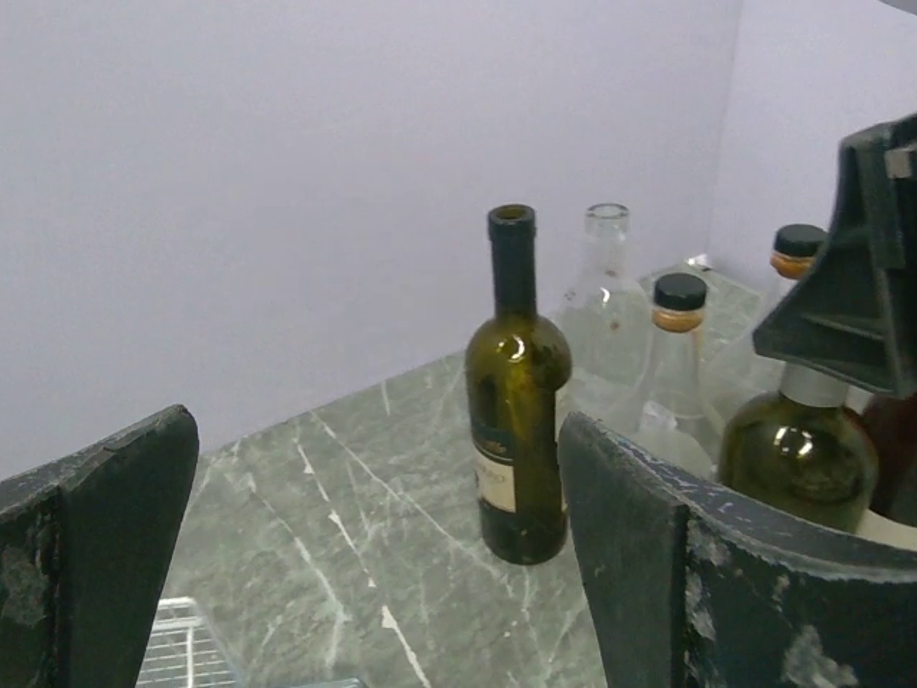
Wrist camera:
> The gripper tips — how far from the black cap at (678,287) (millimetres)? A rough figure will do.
264 millimetres
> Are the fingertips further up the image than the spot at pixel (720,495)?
yes
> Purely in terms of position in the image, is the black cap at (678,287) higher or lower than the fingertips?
higher
